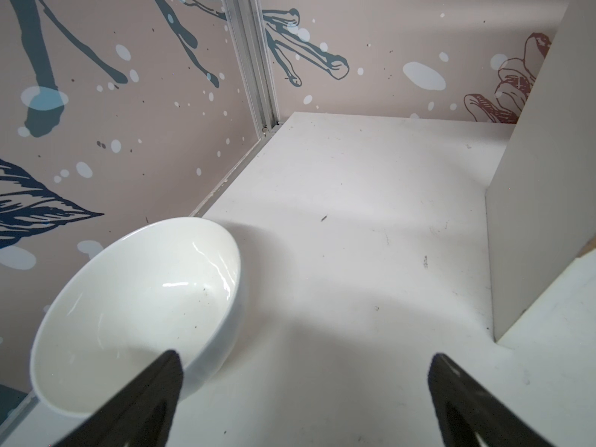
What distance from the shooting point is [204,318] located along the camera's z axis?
0.653 feet

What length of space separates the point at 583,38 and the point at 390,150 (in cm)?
20.4

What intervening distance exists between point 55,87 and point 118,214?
0.12 meters

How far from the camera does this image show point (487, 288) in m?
0.19

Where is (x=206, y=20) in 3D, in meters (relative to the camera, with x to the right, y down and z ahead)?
(-0.125, -0.260, 0.346)

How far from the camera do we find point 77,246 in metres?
0.26

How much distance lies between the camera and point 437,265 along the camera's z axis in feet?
0.68

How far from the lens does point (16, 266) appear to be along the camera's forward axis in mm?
220

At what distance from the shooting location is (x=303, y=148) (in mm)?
366

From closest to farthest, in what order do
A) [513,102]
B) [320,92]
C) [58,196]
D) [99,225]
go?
[58,196]
[99,225]
[513,102]
[320,92]

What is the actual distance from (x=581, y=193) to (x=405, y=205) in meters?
0.15

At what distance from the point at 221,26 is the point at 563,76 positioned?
0.40 metres

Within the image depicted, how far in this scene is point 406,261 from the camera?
21.5cm

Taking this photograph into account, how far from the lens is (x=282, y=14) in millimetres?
387

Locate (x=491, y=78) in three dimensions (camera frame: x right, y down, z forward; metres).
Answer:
(0.268, -0.188, 0.336)

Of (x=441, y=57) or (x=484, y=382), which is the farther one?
(x=441, y=57)

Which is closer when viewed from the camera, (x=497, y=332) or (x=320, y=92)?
(x=497, y=332)

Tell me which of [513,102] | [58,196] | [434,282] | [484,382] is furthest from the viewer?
[513,102]

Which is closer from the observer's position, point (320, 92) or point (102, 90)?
point (102, 90)

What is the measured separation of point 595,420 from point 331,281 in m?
0.17

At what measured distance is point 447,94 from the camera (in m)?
0.37

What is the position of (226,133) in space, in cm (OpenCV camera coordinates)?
(-11.7, -14.0, 42.3)

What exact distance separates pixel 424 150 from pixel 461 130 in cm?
7.2
